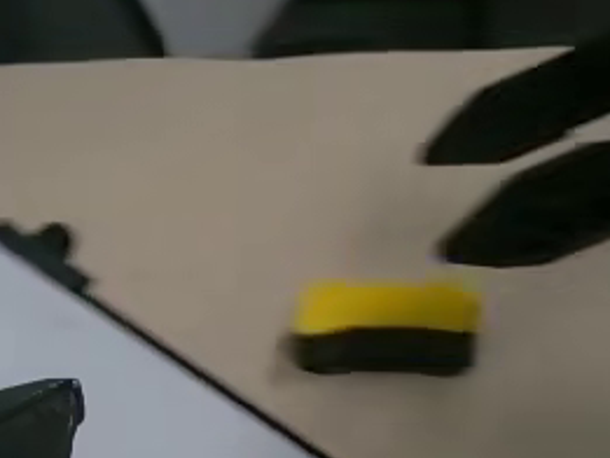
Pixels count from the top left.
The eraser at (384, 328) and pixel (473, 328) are 3.5cm apart.
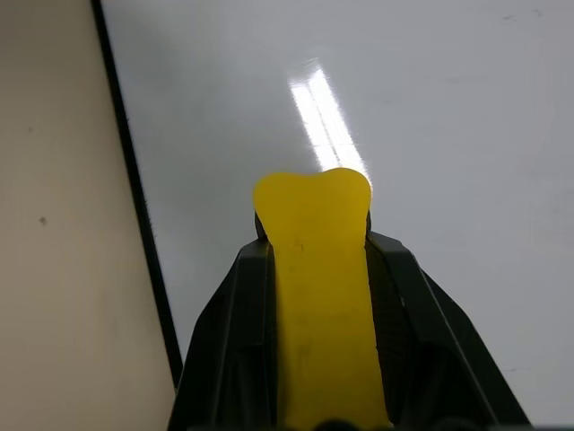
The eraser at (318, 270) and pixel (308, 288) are 0.5cm apart.
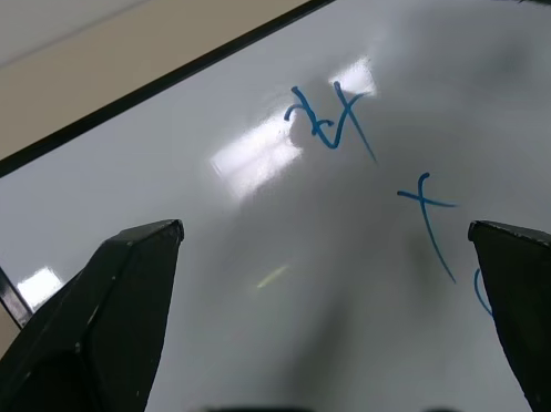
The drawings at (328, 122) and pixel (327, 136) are 0.7cm apart.
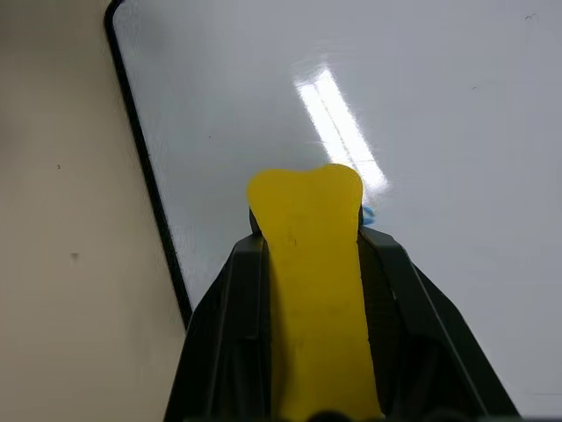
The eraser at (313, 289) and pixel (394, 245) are 2.2cm apart.
